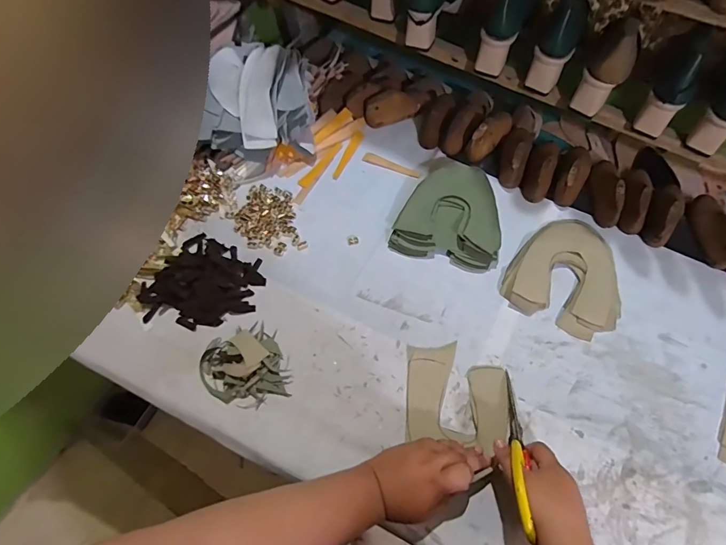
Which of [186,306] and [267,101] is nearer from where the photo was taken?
[186,306]

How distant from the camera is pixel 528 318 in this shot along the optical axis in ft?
2.03

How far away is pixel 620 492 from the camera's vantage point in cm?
49.9

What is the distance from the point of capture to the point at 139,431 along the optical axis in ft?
4.38

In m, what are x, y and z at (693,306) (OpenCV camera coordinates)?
(0.517, 0.053, 0.603)

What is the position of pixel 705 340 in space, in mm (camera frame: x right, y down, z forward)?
(516, 103, 578)

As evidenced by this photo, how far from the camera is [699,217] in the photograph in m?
0.65

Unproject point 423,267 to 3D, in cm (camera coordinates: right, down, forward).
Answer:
(9.9, -0.8, 66.6)

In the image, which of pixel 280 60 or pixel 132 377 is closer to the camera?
pixel 132 377

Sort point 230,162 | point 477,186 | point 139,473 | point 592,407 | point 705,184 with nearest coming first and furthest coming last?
point 592,407, point 477,186, point 230,162, point 705,184, point 139,473

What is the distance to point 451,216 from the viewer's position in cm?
68.5

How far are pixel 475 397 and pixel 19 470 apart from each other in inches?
55.58

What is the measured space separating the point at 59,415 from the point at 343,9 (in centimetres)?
134.1

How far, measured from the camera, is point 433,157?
0.78 metres

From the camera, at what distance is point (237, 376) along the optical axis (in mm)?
586

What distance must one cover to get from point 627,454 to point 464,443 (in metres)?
0.22

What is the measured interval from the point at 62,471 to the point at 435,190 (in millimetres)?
1380

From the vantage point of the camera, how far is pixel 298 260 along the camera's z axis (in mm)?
696

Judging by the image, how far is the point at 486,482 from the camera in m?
0.52

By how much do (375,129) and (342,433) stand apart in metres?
0.55

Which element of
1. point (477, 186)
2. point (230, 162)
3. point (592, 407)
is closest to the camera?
point (592, 407)

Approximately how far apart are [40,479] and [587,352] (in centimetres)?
155.3
